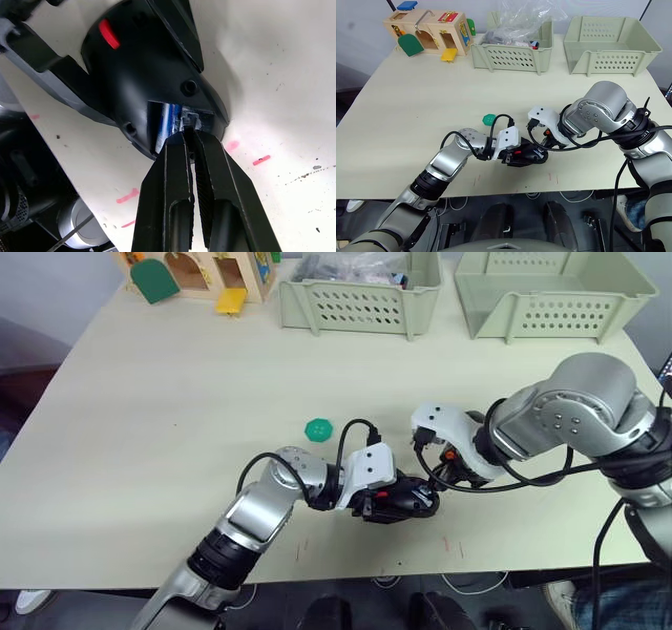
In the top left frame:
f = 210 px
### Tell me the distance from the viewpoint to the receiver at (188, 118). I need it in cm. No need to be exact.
11

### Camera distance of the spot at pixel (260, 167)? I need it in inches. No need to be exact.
5

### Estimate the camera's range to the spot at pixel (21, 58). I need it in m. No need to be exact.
0.09

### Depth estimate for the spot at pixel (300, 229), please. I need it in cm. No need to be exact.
13

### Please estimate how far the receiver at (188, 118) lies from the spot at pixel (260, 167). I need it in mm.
59

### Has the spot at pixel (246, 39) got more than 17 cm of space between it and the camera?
no

